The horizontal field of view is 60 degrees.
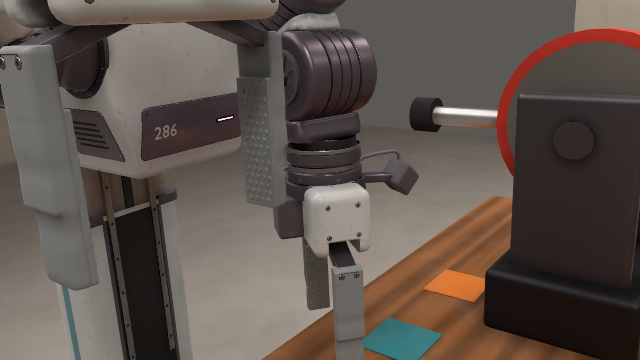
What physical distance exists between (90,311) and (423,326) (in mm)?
523

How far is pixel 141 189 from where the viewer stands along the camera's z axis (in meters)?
0.930

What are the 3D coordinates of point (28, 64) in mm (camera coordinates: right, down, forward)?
(-99, -39, 190)

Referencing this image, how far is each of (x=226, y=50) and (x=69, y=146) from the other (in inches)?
23.55

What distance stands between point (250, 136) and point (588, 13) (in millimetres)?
4410

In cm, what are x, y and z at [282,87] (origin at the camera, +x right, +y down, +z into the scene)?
(-2.0, -4.9, 29.4)

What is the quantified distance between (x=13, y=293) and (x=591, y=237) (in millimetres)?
2777

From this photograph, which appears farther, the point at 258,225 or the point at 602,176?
the point at 258,225

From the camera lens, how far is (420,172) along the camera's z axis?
4.507 metres

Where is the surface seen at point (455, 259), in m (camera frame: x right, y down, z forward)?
(0.227, 0.133, 0.938)

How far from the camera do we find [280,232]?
46.7cm

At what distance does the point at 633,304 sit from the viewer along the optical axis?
0.617 m

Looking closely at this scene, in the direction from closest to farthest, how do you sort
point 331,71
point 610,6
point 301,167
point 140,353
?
point 331,71
point 301,167
point 140,353
point 610,6

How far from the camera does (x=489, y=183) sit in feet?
13.532

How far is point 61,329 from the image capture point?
2.359 m

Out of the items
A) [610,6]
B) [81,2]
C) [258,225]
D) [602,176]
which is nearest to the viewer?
[81,2]

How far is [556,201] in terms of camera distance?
669 millimetres

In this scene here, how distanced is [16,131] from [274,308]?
91.34 inches

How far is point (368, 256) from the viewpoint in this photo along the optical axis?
2945mm

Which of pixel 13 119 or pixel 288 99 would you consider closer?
pixel 13 119

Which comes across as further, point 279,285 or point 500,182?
point 500,182

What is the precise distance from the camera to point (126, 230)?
2.987 ft

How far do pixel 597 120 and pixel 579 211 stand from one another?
0.109 meters
